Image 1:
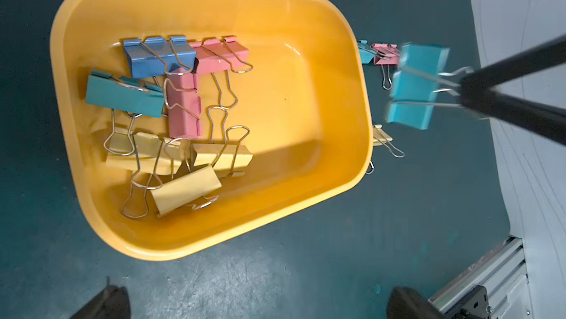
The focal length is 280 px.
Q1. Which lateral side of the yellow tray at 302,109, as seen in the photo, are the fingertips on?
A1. Left.

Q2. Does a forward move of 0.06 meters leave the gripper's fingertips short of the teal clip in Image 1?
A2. Yep.

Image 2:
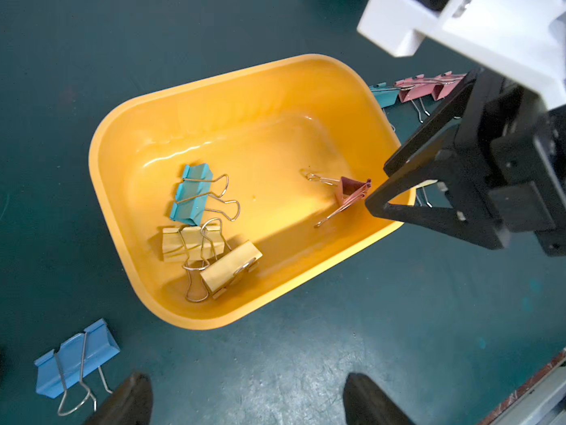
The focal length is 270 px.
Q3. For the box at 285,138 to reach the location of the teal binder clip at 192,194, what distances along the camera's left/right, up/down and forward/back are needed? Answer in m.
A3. 0.089 meters to the left, 0.061 meters down, 0.042 meters back.

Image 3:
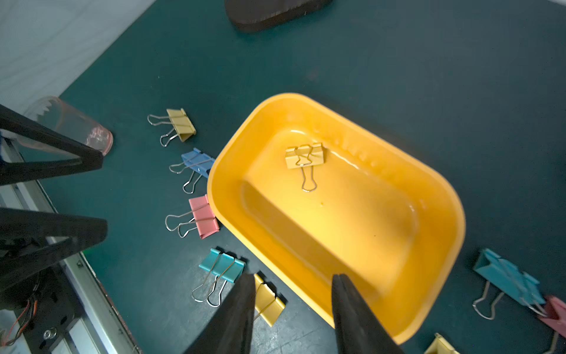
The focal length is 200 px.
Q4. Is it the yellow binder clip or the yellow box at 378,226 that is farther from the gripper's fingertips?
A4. The yellow binder clip.

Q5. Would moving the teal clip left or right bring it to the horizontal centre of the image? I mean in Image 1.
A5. Right.

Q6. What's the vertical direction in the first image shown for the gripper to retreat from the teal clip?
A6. Down.

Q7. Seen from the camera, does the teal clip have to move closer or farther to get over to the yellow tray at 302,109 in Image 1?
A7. Farther.

